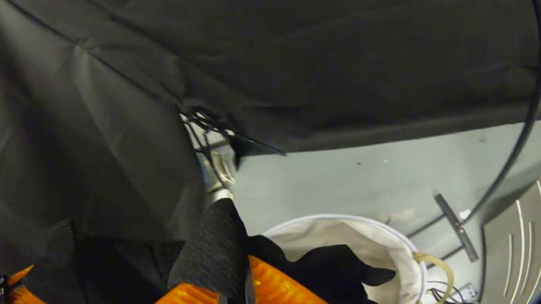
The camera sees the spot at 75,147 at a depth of 27.7 inches.
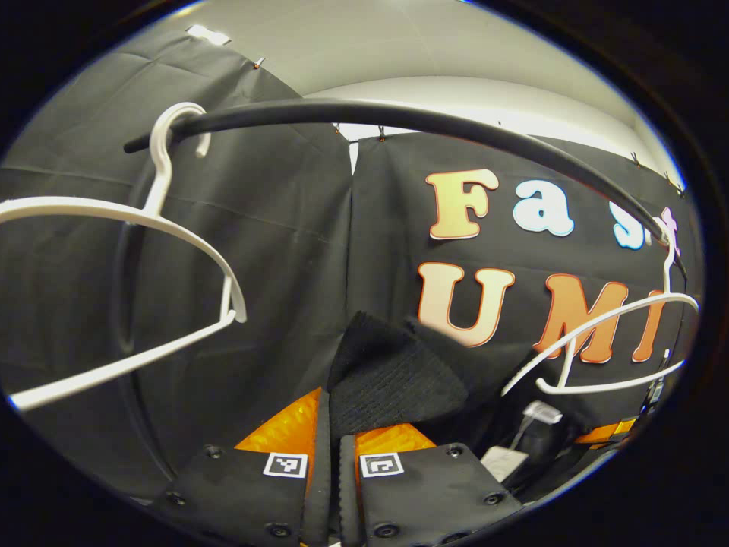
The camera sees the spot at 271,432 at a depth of 3.0 inches.
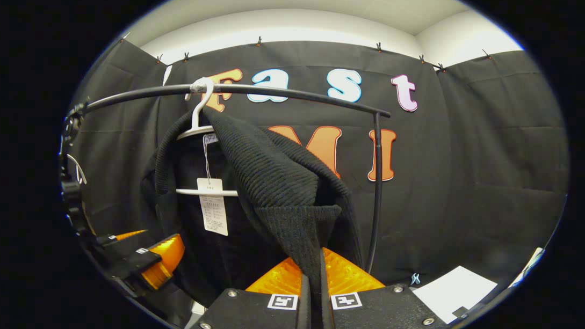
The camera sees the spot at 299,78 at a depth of 34.7 inches.
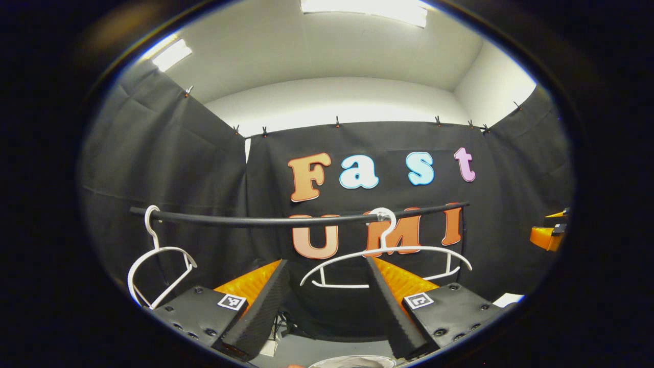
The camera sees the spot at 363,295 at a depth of 33.4 inches.
